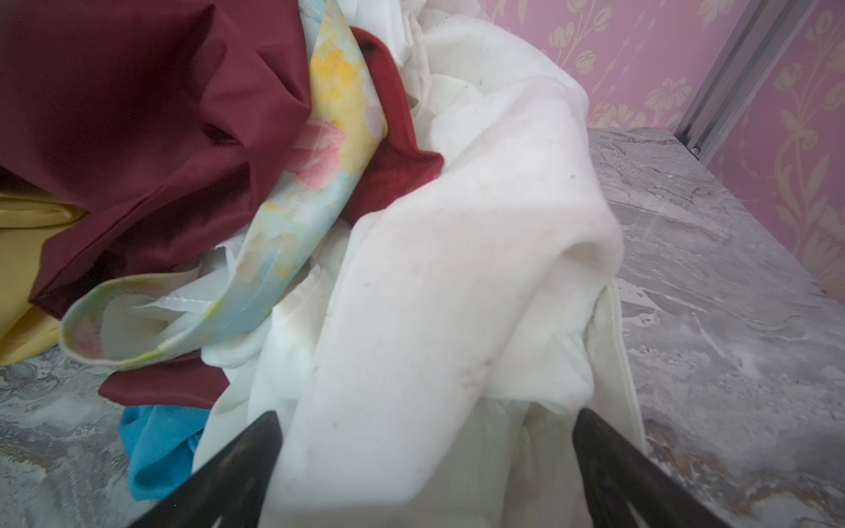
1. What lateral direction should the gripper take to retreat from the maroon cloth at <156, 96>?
right
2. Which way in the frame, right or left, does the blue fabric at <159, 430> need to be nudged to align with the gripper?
right
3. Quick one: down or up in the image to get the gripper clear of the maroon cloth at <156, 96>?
down
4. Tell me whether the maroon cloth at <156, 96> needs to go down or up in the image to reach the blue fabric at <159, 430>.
down
